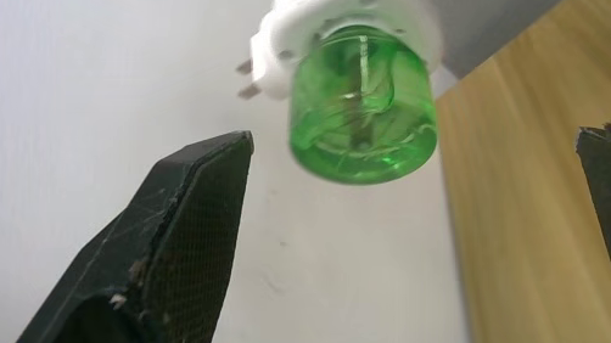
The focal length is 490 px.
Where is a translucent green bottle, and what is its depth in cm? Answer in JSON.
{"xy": [362, 102], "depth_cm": 13.1}
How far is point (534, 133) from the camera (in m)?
0.48
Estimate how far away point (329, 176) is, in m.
0.14
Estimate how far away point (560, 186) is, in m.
0.42
